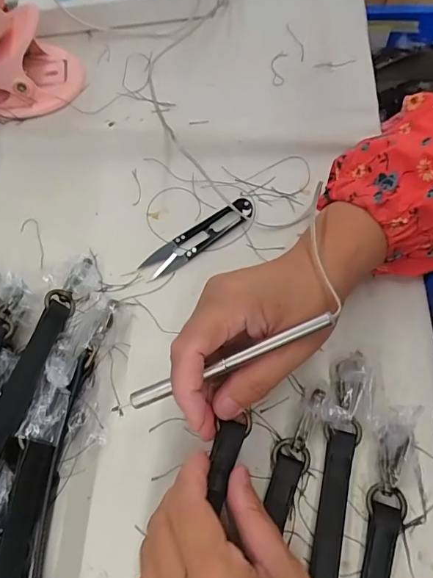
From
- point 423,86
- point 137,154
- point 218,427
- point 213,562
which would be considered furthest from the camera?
point 423,86

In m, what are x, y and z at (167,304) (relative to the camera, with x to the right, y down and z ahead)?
(-0.037, 0.012, 0.323)

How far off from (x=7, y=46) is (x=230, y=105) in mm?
196

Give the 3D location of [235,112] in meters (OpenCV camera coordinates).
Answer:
(0.016, -0.158, 0.386)

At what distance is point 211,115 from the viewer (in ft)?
1.24

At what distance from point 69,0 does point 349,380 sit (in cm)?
44.0

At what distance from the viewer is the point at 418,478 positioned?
0.27 metres

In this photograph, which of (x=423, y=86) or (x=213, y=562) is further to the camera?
(x=423, y=86)

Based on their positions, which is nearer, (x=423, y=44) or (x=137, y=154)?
(x=137, y=154)

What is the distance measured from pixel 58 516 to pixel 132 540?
0.05 m

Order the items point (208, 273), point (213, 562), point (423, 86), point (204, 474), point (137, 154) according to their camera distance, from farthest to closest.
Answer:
point (423, 86)
point (137, 154)
point (208, 273)
point (204, 474)
point (213, 562)

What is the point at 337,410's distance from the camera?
0.883 feet

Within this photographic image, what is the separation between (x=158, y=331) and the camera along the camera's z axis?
0.31m

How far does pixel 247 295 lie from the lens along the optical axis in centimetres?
23.7

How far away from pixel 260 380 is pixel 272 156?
0.21 metres

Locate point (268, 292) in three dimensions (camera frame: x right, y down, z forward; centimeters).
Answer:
(2.9, 0.2, 24.3)

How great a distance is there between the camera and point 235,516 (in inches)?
9.05

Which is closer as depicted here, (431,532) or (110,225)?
(431,532)

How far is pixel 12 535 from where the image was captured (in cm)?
23.8

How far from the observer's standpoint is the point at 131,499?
0.887ft

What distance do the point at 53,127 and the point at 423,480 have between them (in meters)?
0.40

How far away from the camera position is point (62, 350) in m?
0.29

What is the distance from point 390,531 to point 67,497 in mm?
196
